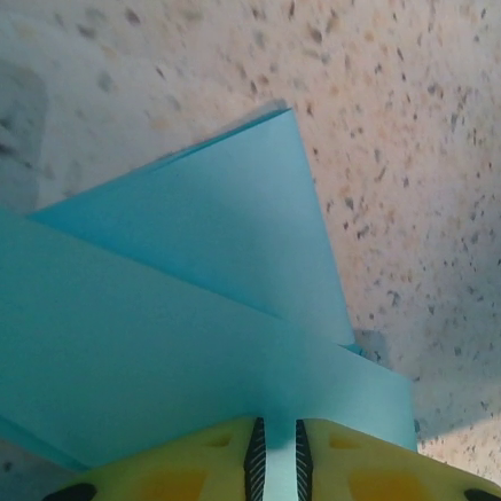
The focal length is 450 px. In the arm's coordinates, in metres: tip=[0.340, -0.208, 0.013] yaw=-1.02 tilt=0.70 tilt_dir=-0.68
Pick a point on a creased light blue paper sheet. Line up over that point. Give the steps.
Creased light blue paper sheet: at (106, 355)
Going straight down, the gripper lands at: (271, 432)
Gap right in the picture ≈ -0.032 m
Gap up in the picture ≈ 0.027 m
Picture right, in the arm's axes = (cos(yaw), sin(yaw)) = (cos(-1.02), sin(-1.02)) = (0.523, -0.852)
Picture up, in the arm's axes = (-sin(yaw), cos(yaw)) = (0.852, 0.523)
Move = gap right × picture right + gap up × picture up = -0.032 × (0.523, -0.852) + 0.027 × (0.852, 0.523) = (0.006, 0.041) m
New position = tip + move = (0.340, -0.208) + (0.006, 0.041) = (0.346, -0.167) m
Distance to move = √(0.006² + 0.041²) = 0.041 m
Already lined up (within 0.02 m)? 0.041 ≥ 0.02, so no
